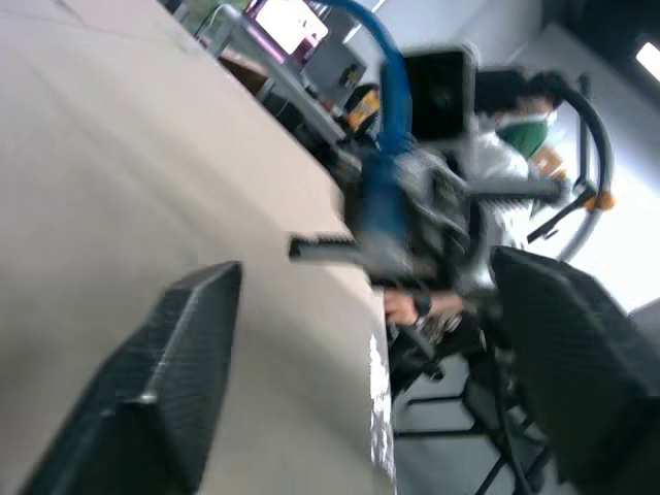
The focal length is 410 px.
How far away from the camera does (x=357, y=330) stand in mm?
354

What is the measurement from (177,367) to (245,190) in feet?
1.088

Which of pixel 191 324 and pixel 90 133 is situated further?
pixel 90 133

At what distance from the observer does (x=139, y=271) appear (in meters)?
0.210

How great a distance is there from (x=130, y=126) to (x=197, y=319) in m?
0.287

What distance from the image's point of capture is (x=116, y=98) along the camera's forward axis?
320 mm

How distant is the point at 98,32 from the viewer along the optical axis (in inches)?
15.02

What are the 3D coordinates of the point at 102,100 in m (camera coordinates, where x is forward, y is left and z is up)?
(0.301, 0.170, 0.111)

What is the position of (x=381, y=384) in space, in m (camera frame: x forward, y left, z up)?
(0.320, -0.040, -0.106)

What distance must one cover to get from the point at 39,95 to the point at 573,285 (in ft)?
0.997

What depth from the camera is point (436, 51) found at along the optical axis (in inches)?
7.18

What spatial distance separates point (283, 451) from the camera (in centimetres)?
19.7

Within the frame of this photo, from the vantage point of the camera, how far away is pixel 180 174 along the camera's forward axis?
0.311m

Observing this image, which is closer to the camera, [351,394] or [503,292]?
[503,292]

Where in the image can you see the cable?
(395, 111)

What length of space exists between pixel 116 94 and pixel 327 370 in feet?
0.892

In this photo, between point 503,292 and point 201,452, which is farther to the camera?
point 503,292

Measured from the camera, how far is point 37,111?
0.239 meters
